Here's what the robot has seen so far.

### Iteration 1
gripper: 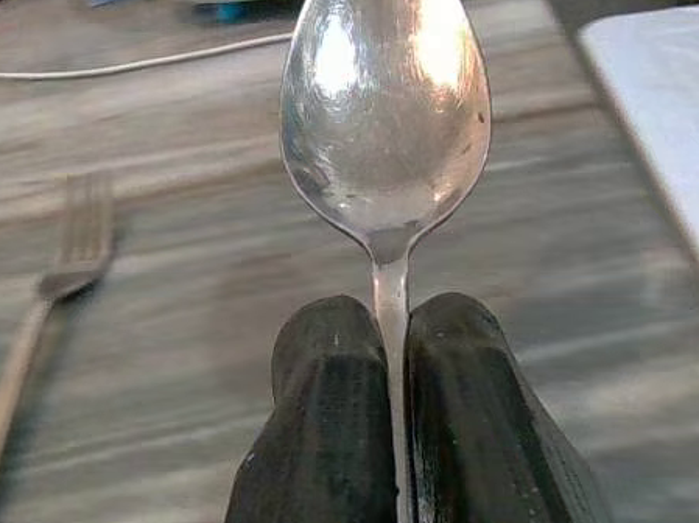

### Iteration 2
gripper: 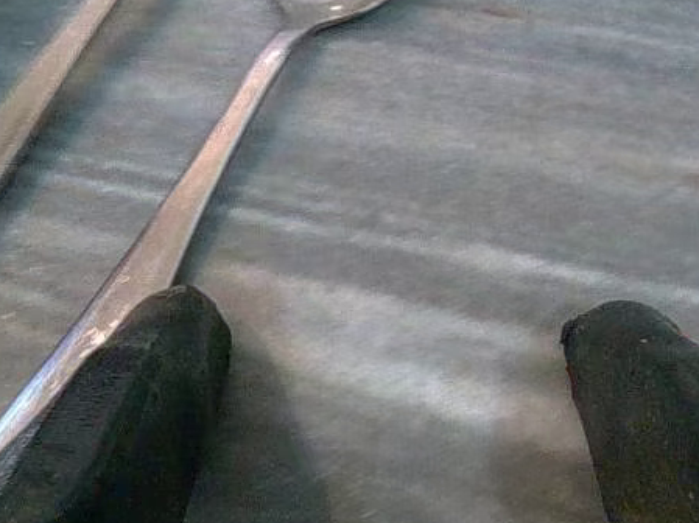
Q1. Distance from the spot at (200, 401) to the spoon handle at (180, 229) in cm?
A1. 3.6 cm

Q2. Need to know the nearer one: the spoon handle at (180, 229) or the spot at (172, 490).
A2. the spot at (172, 490)

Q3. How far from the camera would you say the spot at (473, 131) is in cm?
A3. 12.1 cm

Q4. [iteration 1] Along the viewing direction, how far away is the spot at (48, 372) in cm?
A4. 18.6 cm

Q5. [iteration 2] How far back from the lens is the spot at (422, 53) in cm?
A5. 13.1 cm

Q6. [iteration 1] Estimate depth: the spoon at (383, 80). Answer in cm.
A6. 11.7 cm

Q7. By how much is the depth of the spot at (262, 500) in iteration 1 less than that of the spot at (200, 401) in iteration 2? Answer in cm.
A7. 2.3 cm

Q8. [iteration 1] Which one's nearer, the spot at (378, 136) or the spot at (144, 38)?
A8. the spot at (378, 136)

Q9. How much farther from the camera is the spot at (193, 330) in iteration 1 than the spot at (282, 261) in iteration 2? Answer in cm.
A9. 8.6 cm

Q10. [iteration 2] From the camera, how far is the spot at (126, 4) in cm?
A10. 13.7 cm

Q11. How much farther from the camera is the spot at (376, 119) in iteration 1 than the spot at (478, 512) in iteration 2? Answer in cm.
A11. 3.3 cm

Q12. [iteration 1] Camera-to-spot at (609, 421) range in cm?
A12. 14.9 cm

